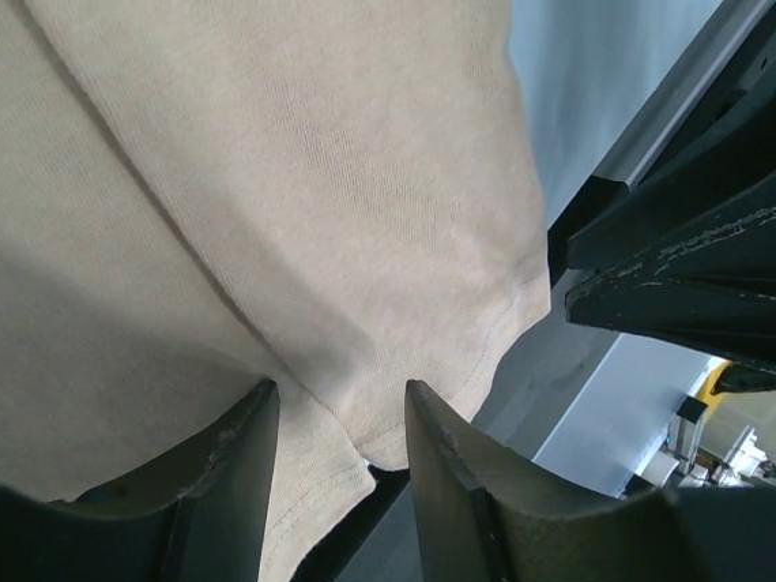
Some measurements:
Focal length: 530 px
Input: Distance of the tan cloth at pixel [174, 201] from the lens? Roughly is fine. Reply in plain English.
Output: From the viewpoint of this photo, the tan cloth is 11 cm away.
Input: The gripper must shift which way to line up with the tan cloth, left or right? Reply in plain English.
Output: To bring the tool in line with the tan cloth, nudge it left.
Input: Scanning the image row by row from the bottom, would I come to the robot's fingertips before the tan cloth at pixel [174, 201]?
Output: Yes.
